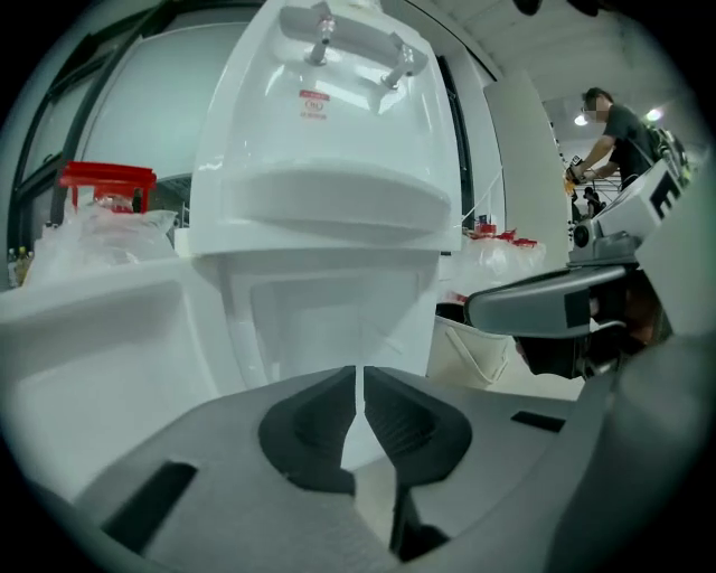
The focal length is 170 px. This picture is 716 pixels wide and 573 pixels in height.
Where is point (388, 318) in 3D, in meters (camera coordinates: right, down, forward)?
(0.057, 0.064, 0.320)

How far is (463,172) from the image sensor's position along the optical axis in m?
1.07

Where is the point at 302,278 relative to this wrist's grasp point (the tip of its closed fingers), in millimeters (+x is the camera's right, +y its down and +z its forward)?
(-68, -61, 65)

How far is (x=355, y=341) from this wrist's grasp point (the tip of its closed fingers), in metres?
0.31

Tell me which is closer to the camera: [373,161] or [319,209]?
[319,209]

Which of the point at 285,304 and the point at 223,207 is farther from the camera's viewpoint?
the point at 285,304

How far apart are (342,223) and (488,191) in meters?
1.40

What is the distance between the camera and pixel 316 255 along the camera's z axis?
17.3 centimetres

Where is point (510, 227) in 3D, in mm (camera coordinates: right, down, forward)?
(1024, -390, 883)

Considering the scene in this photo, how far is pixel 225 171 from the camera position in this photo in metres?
0.09

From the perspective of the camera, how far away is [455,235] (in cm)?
19.8

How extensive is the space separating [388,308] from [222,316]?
10.32 inches

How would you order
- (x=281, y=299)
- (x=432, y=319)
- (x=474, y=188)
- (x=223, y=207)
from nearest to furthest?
(x=223, y=207) → (x=432, y=319) → (x=281, y=299) → (x=474, y=188)

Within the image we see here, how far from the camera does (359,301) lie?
0.39 m

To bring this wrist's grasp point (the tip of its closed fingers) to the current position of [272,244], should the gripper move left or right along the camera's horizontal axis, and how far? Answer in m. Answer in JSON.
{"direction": "left", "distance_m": 0.072}

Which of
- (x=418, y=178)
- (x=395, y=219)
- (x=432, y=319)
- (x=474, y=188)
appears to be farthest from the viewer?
(x=474, y=188)

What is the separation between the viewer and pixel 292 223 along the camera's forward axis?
116 mm

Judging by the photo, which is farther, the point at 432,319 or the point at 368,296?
the point at 368,296

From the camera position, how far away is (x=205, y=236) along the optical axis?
0.311 ft

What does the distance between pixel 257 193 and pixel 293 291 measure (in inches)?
9.68

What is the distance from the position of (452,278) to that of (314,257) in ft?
1.92

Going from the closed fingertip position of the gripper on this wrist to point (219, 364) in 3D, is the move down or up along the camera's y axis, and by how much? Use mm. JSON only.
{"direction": "down", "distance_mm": 23}

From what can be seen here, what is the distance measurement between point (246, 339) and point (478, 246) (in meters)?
0.69

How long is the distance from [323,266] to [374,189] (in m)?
0.10

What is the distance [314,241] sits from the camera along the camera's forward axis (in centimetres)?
12.7

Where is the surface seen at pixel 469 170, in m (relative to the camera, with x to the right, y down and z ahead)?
(0.871, -0.910, 1.045)

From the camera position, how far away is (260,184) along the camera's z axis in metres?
0.09
